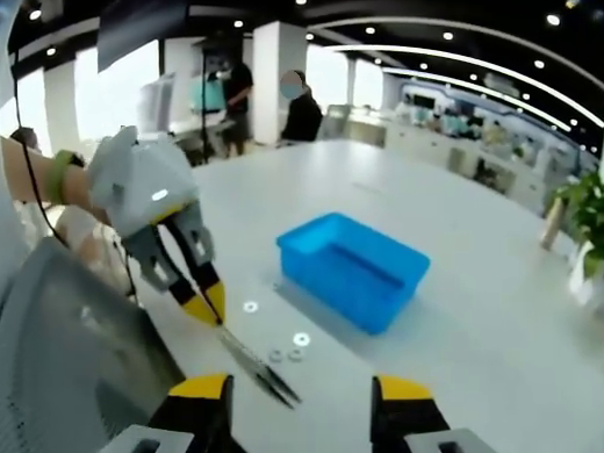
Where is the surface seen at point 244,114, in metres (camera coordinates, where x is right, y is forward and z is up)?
(-0.596, 2.371, 1.199)

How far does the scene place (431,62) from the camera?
3967 millimetres

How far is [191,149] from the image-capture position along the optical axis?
239.1cm

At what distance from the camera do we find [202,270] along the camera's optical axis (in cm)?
22.3

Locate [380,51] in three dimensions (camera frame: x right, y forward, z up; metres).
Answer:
(1.718, 4.287, 3.968)

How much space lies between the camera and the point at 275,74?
3.282m

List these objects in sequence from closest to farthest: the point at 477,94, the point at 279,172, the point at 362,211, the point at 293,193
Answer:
the point at 362,211, the point at 293,193, the point at 279,172, the point at 477,94

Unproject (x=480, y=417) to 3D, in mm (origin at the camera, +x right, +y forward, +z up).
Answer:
(187, 143, -187)

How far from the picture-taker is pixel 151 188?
0.468ft

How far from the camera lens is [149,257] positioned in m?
0.194

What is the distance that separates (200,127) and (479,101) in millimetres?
5539

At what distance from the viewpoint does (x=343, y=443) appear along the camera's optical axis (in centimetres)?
14.4

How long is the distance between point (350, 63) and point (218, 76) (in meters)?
4.228

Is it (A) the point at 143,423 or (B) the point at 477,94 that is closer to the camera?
(A) the point at 143,423

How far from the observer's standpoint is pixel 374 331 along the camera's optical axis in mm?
242

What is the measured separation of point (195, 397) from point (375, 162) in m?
0.977

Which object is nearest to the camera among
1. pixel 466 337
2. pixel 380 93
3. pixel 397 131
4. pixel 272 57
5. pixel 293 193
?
pixel 466 337

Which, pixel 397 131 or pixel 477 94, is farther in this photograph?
pixel 477 94

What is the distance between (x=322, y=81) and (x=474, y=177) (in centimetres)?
350.0

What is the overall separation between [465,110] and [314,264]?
5.514m

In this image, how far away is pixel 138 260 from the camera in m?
0.188

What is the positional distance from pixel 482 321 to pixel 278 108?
3.839 metres

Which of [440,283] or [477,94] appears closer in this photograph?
[440,283]
